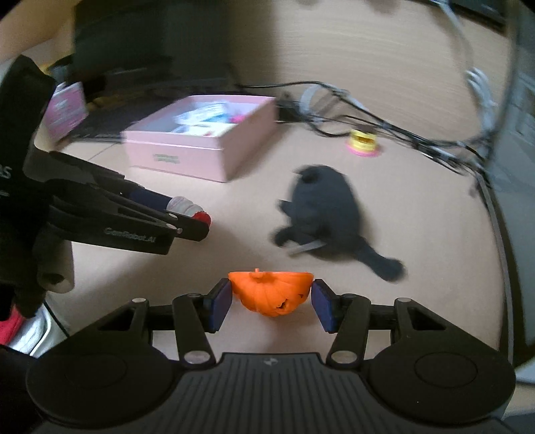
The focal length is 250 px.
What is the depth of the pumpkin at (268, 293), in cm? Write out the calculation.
Actual span ≈ 2.6 cm
Endpoints: (267, 316), (271, 271)
Apparent span = √((271 − 267)² + (316 − 271)²) = 45 px
Depth = focal length × actual span ÷ apparent span = 250 × 2.6 ÷ 45 = 14.4 cm
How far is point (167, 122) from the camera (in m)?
0.40
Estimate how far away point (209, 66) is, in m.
0.41
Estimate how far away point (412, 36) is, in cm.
29.9
